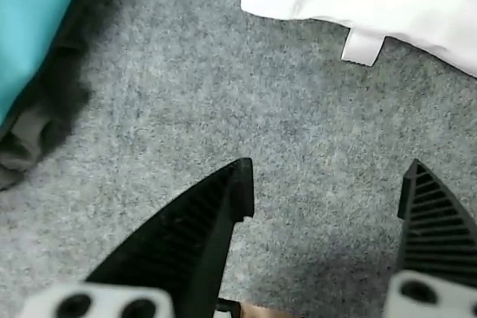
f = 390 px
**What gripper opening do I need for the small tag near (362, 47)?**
0.015 m

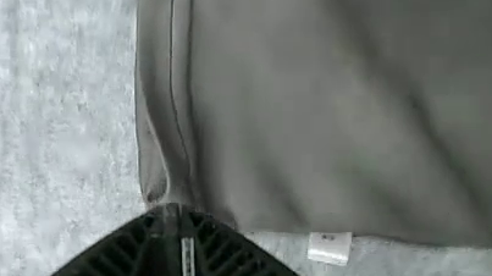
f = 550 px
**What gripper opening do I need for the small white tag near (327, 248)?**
0.017 m

